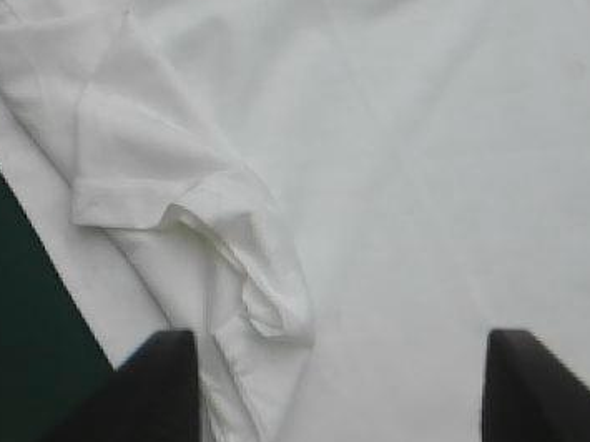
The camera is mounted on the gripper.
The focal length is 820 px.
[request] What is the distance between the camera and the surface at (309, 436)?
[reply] 34.9 cm from the camera.
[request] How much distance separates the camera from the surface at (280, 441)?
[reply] Maybe 34.8 cm.
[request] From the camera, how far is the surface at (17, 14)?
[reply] Roughly 37.1 cm from the viewpoint.
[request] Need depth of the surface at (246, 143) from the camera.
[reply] I'd estimate 36.9 cm.
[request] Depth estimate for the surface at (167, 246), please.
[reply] Looks like 35.5 cm.
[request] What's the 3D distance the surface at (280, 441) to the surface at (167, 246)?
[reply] approx 9.4 cm
